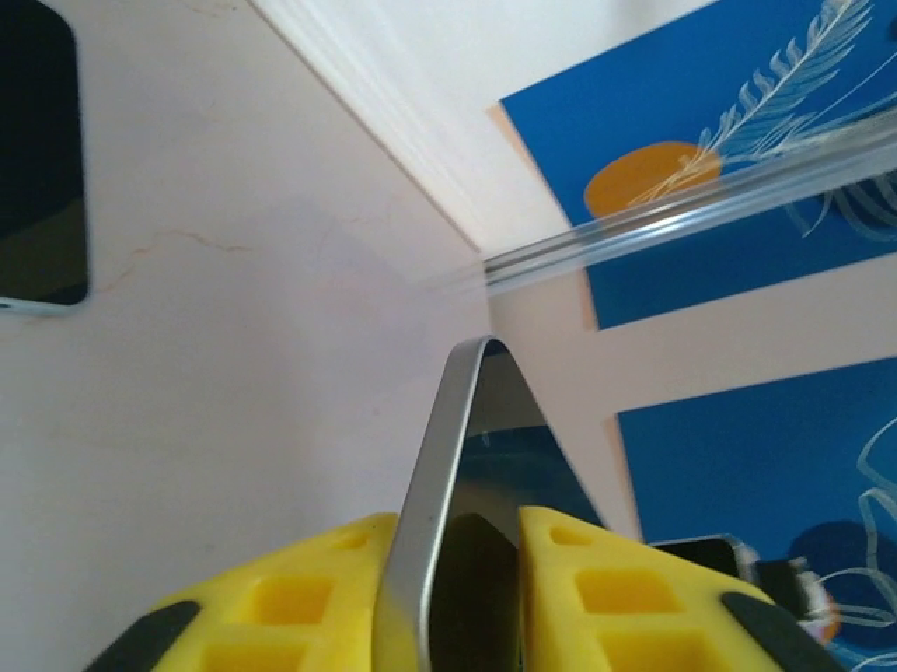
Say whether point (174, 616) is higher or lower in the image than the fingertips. Lower.
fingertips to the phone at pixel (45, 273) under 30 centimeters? Yes.
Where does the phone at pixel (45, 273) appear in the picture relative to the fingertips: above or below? Above.
